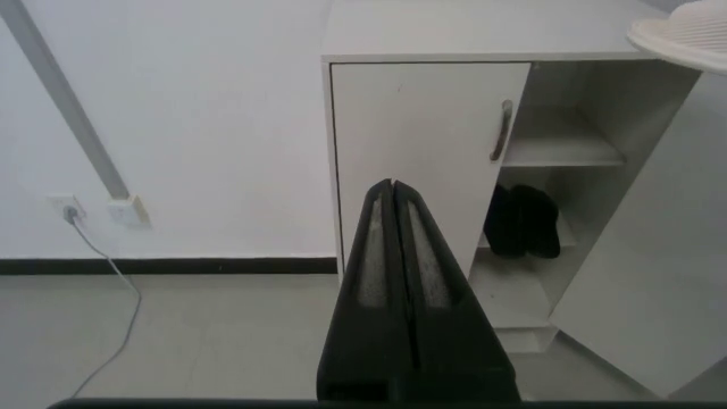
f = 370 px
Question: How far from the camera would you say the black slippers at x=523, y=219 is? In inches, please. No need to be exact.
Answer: The black slippers at x=523, y=219 sits about 29 inches away.

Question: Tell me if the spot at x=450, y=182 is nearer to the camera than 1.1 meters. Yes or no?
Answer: yes

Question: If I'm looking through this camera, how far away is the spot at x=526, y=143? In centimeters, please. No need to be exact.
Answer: It's 62 centimeters away.

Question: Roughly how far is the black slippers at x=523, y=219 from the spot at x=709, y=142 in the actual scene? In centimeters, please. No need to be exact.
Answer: It's about 32 centimeters.

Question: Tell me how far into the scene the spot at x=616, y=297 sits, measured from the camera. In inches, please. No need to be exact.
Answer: Close to 26 inches.

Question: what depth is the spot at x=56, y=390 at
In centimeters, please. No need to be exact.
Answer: It's about 85 centimeters away.

